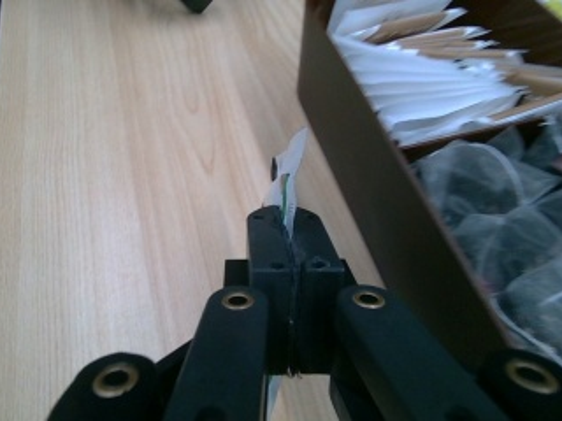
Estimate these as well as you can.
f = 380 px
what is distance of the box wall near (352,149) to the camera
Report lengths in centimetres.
Roughly 18.0 centimetres from the viewpoint.
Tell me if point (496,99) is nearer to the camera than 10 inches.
Yes.
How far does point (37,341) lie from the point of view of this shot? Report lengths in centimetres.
Roughly 15.8 centimetres.
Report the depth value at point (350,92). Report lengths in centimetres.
Maybe 16.8 centimetres.
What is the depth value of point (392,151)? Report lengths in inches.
It's roughly 5.7 inches from the lens.
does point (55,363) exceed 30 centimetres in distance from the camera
No.
